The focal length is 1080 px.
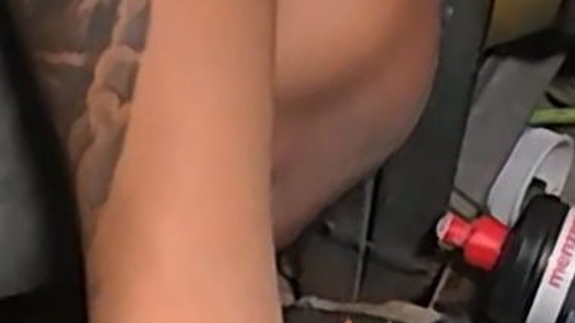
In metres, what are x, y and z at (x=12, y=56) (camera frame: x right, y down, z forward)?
(-0.104, -0.040, 0.414)

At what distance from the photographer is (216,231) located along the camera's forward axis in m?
0.313

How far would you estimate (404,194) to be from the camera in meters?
0.670

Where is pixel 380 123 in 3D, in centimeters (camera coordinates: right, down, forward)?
(3.6, -1.5, 42.4)

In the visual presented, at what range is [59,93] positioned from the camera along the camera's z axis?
339 mm

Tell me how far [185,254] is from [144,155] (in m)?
0.033

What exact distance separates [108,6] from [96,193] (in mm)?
57

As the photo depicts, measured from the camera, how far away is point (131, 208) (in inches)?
12.31

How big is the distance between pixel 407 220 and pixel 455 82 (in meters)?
0.150

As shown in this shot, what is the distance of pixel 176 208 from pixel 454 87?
282 mm

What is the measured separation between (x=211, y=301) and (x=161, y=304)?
0.54 inches

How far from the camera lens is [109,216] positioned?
316mm

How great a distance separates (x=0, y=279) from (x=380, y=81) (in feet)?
0.637

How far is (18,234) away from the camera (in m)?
0.450

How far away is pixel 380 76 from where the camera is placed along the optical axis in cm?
40.0

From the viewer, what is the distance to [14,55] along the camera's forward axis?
41.4 centimetres

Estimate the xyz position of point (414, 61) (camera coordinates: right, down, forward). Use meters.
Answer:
(0.048, -0.038, 0.408)

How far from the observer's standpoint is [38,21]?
343 mm

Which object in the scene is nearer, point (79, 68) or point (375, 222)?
point (79, 68)
